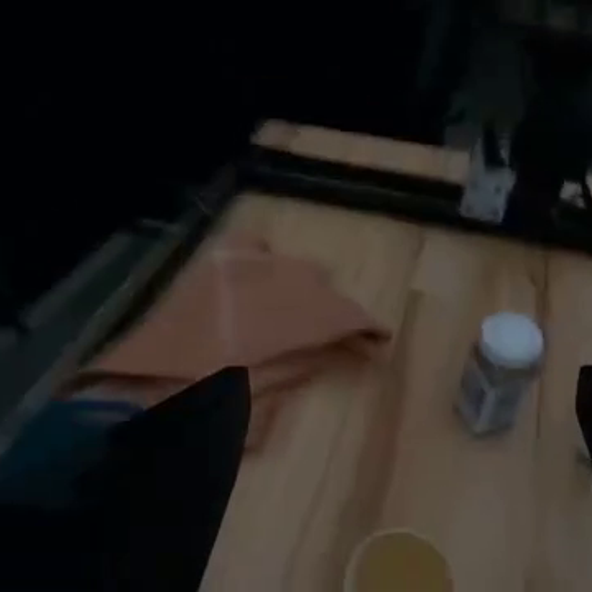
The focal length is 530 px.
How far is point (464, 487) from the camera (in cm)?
41.7
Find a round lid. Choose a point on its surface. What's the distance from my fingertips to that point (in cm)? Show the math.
Where the fingertips would meet: pixel (419, 393), depth ~ 11.0 cm
Round lid: pixel (510, 336), depth ~ 39.0 cm
Ahead = object depth - fingertip depth = 39.0 - 11.0 = 28.0 cm
Right of the fingertips ~ 9.3 cm
Down from the fingertips ~ 0.7 cm
Total distance = sqrt(ahead**2 + right**2 + down**2) = sqrt(28.0**2 + 9.3**2 + 0.7**2) = 29.5 cm
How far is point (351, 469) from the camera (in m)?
0.424
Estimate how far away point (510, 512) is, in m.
0.404
